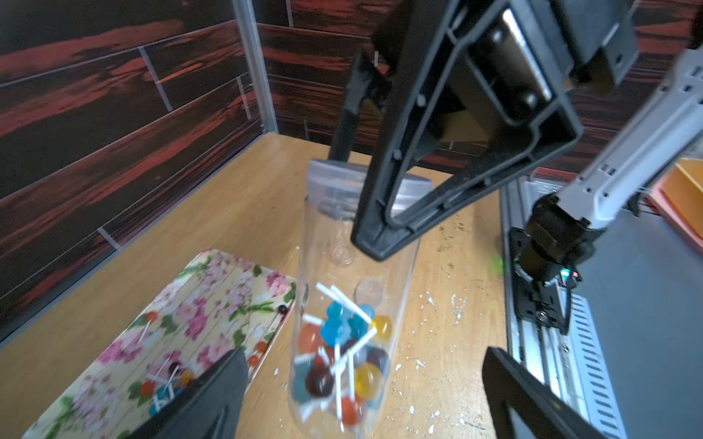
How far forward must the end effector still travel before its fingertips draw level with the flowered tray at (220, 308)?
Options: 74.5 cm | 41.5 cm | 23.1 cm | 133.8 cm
23.1 cm
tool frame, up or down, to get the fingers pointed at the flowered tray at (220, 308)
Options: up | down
down
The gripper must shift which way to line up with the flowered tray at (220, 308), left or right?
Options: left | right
left
